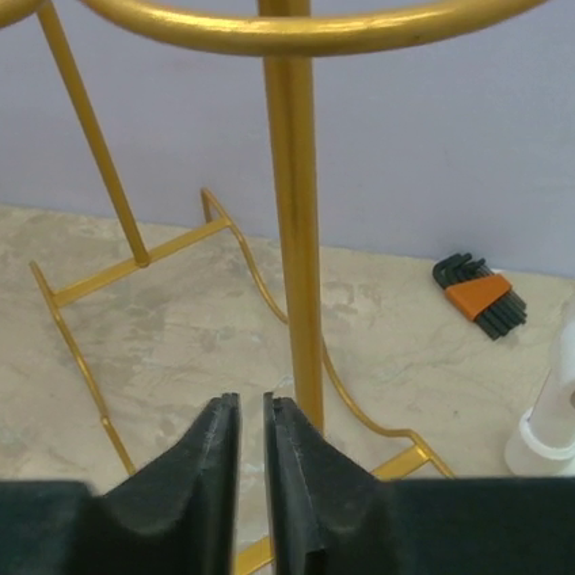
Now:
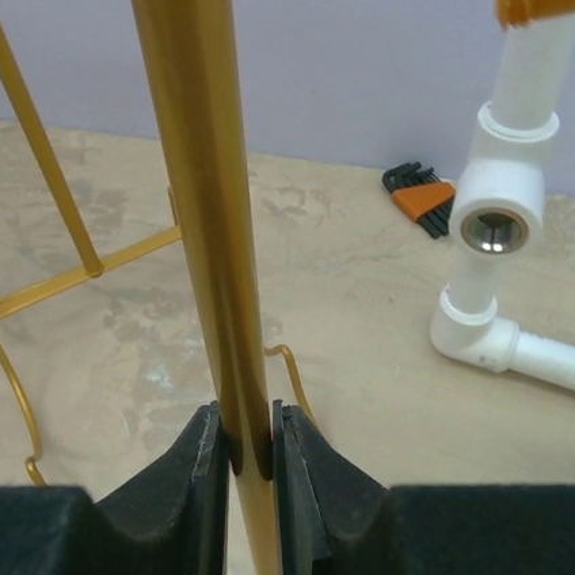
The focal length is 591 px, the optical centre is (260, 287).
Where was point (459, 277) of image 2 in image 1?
[544, 412]
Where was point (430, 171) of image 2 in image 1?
[481, 262]
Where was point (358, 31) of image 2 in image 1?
[410, 130]
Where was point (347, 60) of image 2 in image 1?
[397, 157]
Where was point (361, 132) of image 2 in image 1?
[409, 224]
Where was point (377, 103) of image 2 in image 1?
[427, 197]
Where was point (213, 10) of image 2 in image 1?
moved
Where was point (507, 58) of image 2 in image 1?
out of view
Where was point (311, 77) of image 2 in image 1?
[358, 173]
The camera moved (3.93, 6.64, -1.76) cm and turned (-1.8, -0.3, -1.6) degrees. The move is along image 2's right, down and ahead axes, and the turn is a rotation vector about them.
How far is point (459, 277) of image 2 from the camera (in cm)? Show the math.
In image 1: (544, 412)
Lens distortion: small
Without the rotation = (544, 412) rotated by (1.8, 0.3, 1.6) degrees = (543, 401)
Disparity in y = 401 - 277 = 124 px
Pixels from centre = 401 - 287 = 114 px
Depth = (focal length × move down - pixels from centre × move ahead) / disparity = (591 × 6.64 - 114 × (-1.76)) / 124 = (3924.24 - (-200.64)) / 124 = 4124.88 / 124 = 33.3 cm
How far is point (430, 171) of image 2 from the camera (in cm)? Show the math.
In image 1: (481, 262)
Lens distortion: small
Without the rotation = (481, 262) rotated by (1.8, 0.3, 1.6) degrees = (486, 250)
Disparity in y = 250 - 171 = 79 px
Pixels from centre = 250 - 287 = -37 px
Depth = (focal length × move down - pixels from centre × move ahead) / disparity = (591 × 6.64 - (-37) × (-1.76)) / 79 = (3924.24 - 65.12) / 79 = 3859.12 / 79 = 48.8 cm
